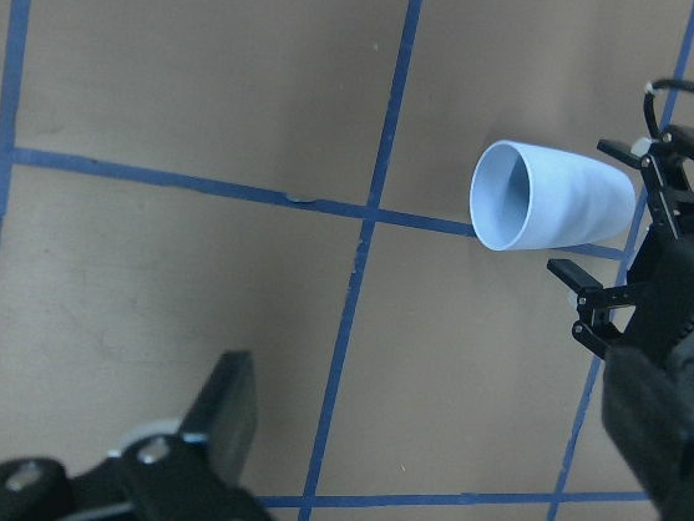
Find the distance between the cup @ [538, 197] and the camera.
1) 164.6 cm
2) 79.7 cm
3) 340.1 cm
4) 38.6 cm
4)
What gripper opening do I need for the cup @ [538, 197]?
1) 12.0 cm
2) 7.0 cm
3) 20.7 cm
2)
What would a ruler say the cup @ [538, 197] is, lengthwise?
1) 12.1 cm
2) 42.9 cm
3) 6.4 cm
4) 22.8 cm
1)
